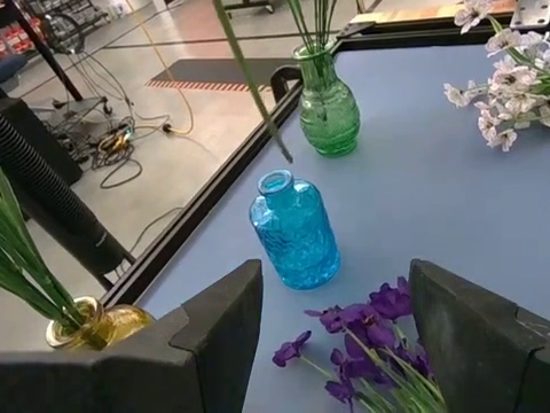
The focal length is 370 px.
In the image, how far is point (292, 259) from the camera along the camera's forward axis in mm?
319

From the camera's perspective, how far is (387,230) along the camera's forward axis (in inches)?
14.17

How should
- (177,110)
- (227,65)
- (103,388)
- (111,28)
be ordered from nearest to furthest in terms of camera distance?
(103,388), (177,110), (227,65), (111,28)

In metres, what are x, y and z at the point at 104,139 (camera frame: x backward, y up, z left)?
(-2.794, 0.487, 1.229)

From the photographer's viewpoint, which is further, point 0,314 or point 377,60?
point 0,314

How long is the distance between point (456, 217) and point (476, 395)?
307 mm

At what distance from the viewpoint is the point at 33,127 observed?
2271 mm

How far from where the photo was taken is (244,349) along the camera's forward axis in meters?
0.086

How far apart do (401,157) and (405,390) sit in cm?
28.6

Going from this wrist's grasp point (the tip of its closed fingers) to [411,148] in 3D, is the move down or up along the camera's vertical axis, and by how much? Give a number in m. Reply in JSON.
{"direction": "up", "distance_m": 0.090}

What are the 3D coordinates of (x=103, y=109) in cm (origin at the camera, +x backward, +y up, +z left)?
(-318.5, 80.3, 141.1)

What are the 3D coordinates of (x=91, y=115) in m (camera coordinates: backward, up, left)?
(-3.185, 0.754, 1.513)

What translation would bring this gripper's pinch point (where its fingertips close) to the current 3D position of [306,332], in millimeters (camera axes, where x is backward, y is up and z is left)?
(-188, -81, -7)

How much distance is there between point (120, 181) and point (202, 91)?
1054 millimetres

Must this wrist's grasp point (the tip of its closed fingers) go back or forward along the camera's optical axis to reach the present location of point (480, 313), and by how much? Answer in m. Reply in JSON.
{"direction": "back", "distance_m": 0.040}

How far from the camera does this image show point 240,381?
84mm

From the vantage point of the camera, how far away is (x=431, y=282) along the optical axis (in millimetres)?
87

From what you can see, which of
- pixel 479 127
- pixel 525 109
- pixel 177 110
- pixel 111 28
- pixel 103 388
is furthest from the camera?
pixel 111 28

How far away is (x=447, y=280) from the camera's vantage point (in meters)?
0.085

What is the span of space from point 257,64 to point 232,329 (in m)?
3.229

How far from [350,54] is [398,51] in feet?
0.289

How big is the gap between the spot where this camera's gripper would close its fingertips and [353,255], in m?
0.253

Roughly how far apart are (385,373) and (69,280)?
1.894 metres

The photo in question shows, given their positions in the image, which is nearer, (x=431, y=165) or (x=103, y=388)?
(x=103, y=388)

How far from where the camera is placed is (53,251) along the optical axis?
200.8 cm

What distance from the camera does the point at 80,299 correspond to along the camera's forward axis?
0.239 metres

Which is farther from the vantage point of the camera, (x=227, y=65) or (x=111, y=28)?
(x=111, y=28)
